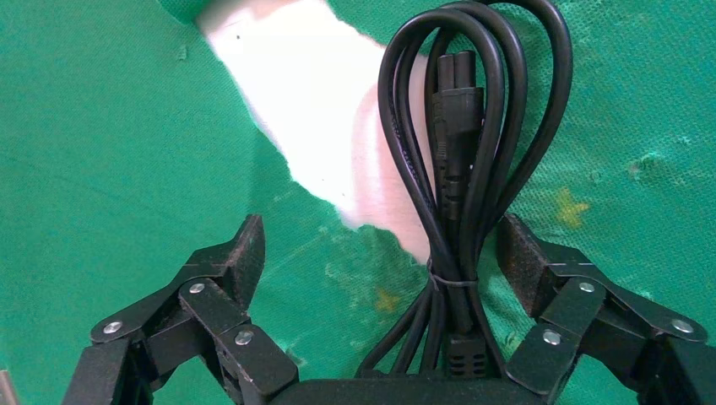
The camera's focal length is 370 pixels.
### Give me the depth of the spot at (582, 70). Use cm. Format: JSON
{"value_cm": 13.1}

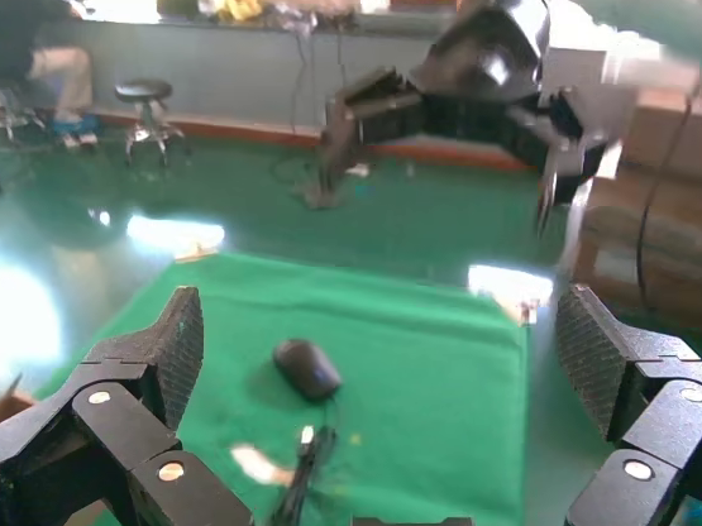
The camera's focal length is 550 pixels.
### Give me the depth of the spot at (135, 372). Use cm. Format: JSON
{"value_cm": 11.4}

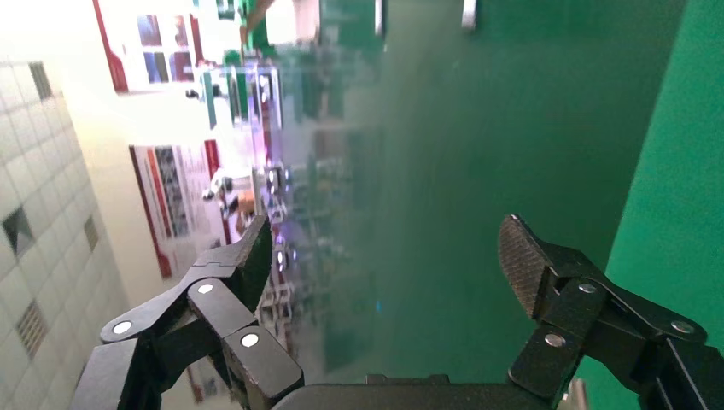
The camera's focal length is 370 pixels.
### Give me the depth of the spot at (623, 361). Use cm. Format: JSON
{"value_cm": 10.1}

